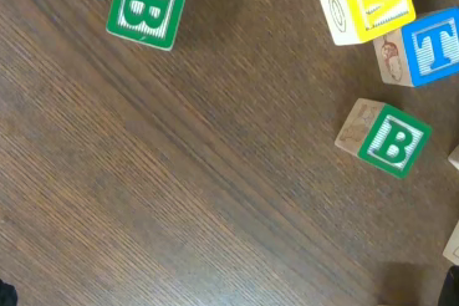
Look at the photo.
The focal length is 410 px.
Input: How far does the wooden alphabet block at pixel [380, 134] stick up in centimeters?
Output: 3.0
